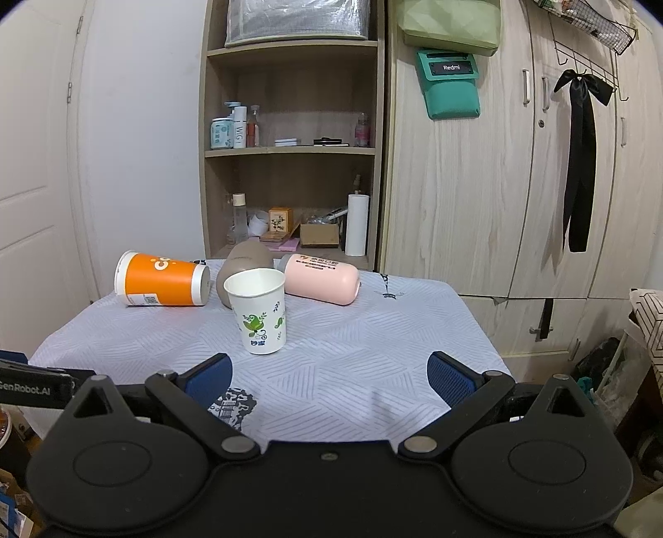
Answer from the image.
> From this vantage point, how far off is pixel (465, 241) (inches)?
It's 29.5 in away.
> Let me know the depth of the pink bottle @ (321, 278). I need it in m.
Somewhere near 0.441 m.
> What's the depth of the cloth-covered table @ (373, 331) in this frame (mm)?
389 mm.
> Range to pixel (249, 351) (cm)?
34.2 cm, roughly.
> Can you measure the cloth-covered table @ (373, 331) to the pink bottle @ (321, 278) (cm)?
It comes to 10.9 cm.
